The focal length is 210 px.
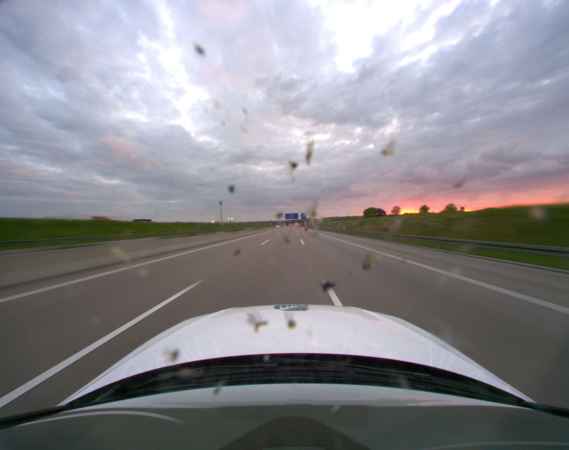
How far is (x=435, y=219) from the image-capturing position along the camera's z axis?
19.8m

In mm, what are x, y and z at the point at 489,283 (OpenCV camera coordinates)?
(4968, 1462, 5266)

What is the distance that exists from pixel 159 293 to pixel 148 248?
768cm

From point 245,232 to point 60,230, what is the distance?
24.2 m

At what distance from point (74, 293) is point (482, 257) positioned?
45.8ft

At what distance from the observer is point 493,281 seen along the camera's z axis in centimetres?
549

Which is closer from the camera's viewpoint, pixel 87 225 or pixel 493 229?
pixel 493 229

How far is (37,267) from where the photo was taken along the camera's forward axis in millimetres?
6311

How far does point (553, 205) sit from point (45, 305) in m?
20.5

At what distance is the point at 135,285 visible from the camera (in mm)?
5617

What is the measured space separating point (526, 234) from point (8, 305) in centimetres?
1916

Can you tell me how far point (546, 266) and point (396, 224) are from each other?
19828mm

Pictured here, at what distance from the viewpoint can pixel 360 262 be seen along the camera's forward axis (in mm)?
8606

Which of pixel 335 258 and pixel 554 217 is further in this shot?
pixel 554 217

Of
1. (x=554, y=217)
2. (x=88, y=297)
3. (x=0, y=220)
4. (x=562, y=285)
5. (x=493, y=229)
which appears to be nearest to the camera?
(x=88, y=297)

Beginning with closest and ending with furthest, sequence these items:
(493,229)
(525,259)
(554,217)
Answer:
1. (525,259)
2. (554,217)
3. (493,229)

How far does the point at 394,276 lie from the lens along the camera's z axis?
239 inches

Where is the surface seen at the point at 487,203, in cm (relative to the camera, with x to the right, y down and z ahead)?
(1407, -143, 1504)

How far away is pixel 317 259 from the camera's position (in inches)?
370

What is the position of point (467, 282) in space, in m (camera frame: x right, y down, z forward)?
(4.58, 1.47, 5.45)

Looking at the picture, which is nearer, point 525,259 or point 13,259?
point 13,259

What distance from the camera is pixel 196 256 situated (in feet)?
35.0

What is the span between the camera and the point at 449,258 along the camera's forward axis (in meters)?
9.07
